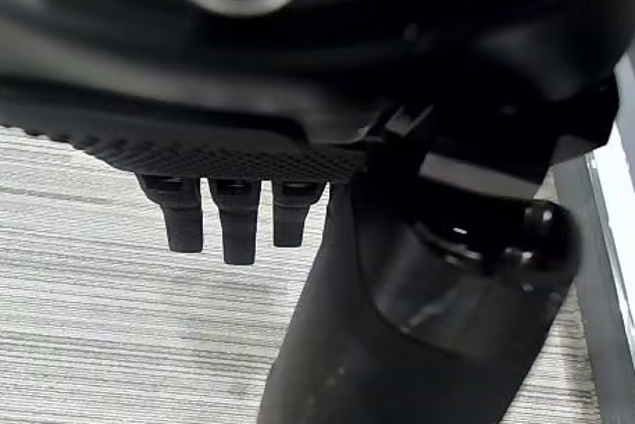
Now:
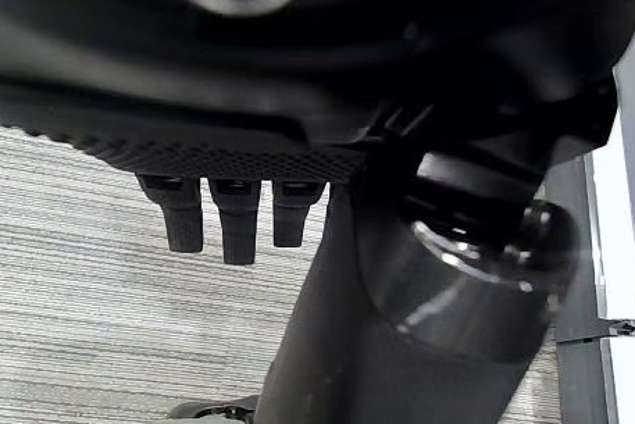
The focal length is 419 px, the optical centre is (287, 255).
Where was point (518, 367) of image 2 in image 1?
on the gripper
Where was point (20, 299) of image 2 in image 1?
[58, 406]
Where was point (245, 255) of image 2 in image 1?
on the gripper
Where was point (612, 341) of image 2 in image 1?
out of view
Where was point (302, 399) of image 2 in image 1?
on the gripper
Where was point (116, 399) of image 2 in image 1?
out of view
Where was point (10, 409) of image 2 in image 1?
out of view
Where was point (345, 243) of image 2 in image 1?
on the gripper
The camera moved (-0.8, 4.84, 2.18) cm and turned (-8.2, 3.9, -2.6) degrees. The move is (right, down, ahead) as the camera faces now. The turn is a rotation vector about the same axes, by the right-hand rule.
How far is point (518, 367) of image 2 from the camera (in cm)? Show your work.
Same point in image 1: it moves with the camera, so can't triangulate
Estimated depth ≈ 8.8 cm
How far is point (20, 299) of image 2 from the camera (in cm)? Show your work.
Same point in image 1: (58, 406)
Lens distortion: small
With the camera's turn undone = (58, 406) rotated by (8.2, -3.9, 2.6) degrees = (24, 335)
Shift in y = 335 - 299 = 36 px
Pixels from centre = 335 - 255 = 80 px
Depth = (focal length · move down - pixels from centre · move ahead) / shift = (419 · 4.84 - 80 · 2.18) / 36 = (2027.96 - 174.4) / 36 = 1853.56 / 36 = 51.5 cm
